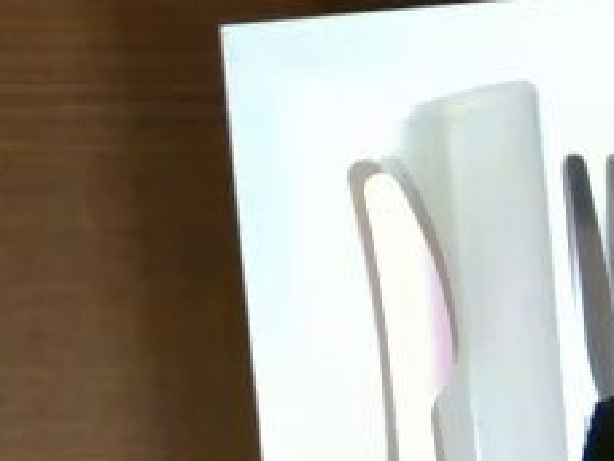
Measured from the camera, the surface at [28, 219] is 0.290 m away.
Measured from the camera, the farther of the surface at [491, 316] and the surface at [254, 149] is the surface at [491, 316].
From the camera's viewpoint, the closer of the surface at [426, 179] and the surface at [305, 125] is the surface at [305, 125].
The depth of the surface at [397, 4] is 0.304 m.
